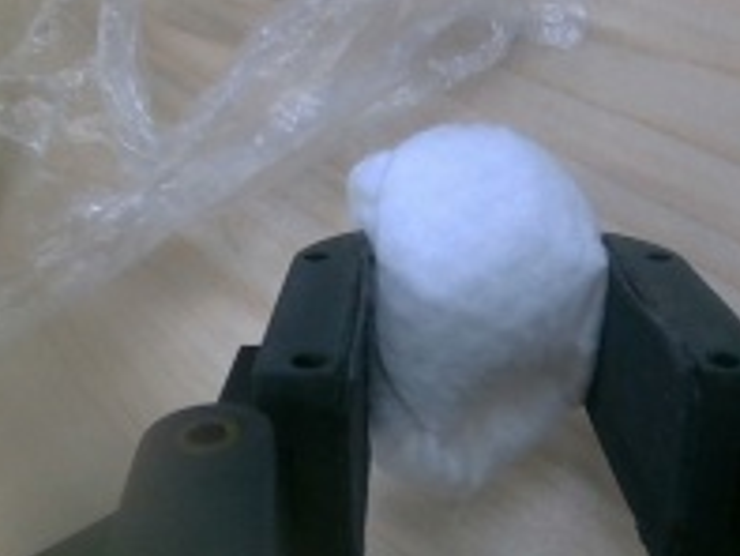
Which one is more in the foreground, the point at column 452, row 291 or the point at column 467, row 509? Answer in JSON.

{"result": "point at column 452, row 291"}

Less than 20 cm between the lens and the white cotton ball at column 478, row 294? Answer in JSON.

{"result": true}

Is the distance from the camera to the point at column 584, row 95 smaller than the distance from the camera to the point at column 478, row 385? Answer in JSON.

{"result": false}

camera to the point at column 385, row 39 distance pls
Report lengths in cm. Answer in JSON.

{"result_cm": 14.1}

